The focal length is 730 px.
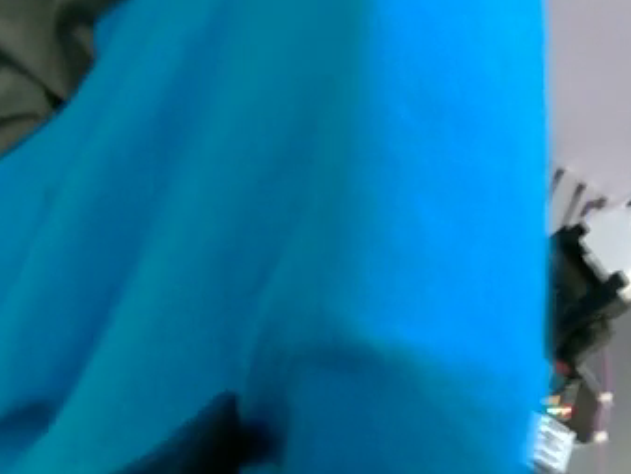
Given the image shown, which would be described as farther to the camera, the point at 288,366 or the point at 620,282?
the point at 620,282

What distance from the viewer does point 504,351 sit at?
0.101 m

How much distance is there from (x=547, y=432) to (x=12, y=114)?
49.1 centimetres

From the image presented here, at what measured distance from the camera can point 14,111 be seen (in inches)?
21.85

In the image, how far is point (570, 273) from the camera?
51.8 centimetres

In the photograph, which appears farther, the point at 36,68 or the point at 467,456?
the point at 36,68

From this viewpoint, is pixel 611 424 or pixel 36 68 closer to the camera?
pixel 36 68

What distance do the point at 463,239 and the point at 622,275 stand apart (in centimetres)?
43.9

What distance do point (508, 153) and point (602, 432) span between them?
579 mm

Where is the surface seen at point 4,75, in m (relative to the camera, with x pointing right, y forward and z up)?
(-0.231, 0.568, 0.119)

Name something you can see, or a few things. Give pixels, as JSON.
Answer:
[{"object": "t-shirt", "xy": [310, 239]}]

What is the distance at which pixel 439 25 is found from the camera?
112mm

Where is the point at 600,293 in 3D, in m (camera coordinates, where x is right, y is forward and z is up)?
(0.201, 0.504, -0.040)

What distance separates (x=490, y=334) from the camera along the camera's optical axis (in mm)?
101

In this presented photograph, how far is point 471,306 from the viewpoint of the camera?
0.102 meters

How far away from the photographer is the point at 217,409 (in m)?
0.132

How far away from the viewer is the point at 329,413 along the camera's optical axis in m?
0.105

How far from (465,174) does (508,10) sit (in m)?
0.026
